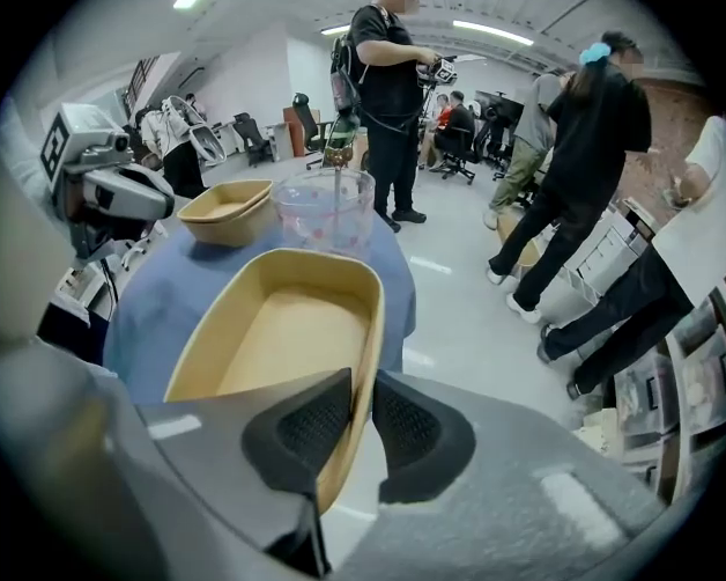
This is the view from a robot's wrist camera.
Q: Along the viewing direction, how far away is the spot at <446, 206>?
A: Looks like 1.651 m.
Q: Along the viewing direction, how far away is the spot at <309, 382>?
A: Looks like 0.082 m.
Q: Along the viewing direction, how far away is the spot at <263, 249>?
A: Looks like 0.227 m.
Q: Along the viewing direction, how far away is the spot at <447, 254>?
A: Looks like 1.202 m.
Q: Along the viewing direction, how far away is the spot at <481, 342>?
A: Looks like 0.807 m.
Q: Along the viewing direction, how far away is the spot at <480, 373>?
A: Looks like 0.715 m.
